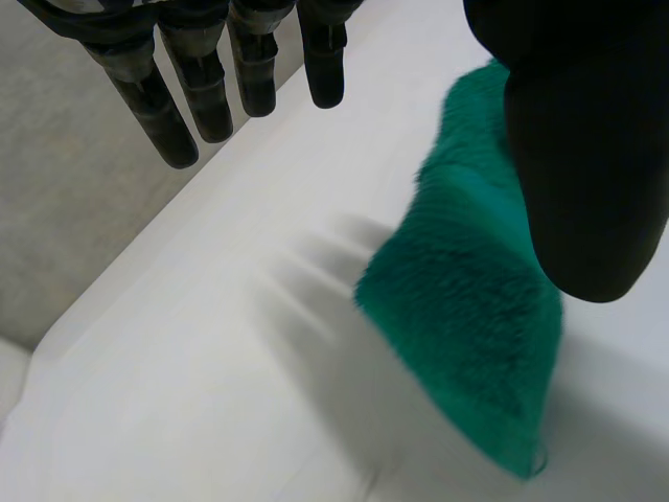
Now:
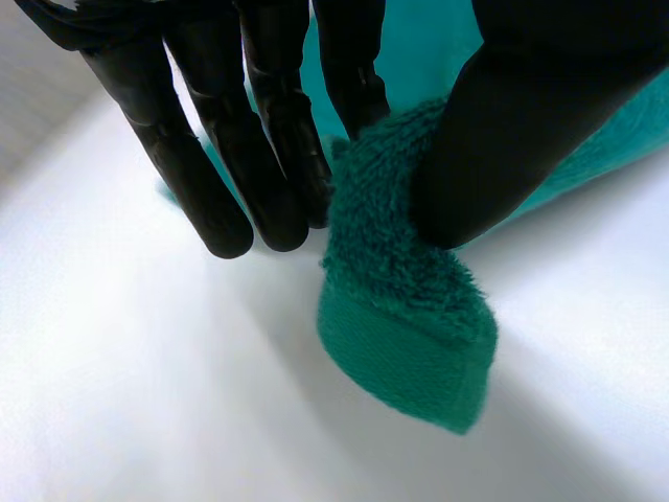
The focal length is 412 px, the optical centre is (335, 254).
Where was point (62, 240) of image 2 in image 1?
[96, 349]
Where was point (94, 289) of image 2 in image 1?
[117, 402]
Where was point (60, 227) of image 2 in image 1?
[96, 336]
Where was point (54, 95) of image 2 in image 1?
[108, 211]
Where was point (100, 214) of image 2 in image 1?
[134, 320]
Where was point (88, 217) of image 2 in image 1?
[122, 323]
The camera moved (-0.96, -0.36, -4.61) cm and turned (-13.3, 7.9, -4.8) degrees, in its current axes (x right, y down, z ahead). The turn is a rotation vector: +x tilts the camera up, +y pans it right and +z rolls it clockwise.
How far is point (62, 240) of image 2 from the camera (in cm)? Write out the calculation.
Match in image 1: (96, 349)
Lens distortion: small
With the camera's turn undone = (96, 349) rotated by (13.3, -7.9, 4.8) degrees = (16, 232)
Shift in x = 16 - 62 = -46 px
Pixels from centre = 16 - 335 = -319 px
Depth = (focal length * move right - pixels from centre * move ahead) / shift = (412 * (-0.96) - (-319) * (-4.61)) / (-46) = (-395.52 - 1470.59) / (-46) = -1866.11 / (-46) = 40.6 cm
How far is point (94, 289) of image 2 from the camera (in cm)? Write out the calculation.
Match in image 1: (117, 402)
Lens distortion: small
With the camera's turn undone = (117, 402) rotated by (13.3, -7.9, 4.8) degrees = (44, 287)
Shift in x = 44 - 94 = -50 px
Pixels from centre = 44 - 335 = -291 px
Depth = (focal length * move right - pixels from centre * move ahead) / shift = (412 * (-0.96) - (-291) * (-4.61)) / (-50) = (-395.52 - 1341.51) / (-50) = -1737.03 / (-50) = 34.7 cm
